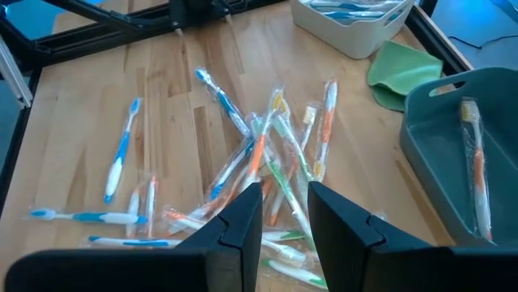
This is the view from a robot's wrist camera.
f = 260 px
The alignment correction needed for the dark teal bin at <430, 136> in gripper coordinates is 21.9 centimetres to the right and 5.9 centimetres down.
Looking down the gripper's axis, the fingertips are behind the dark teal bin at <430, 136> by 24.5 centimetres.
